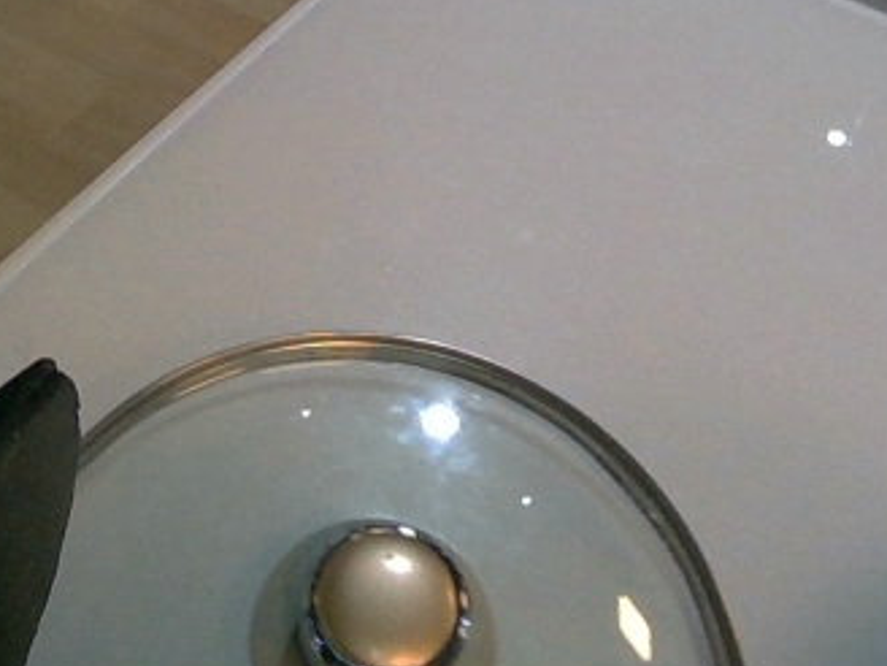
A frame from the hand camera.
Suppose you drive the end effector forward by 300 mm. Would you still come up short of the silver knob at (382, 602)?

No.

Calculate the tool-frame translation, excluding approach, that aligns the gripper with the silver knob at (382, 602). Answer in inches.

0.7 in to the left; 6.6 in down.

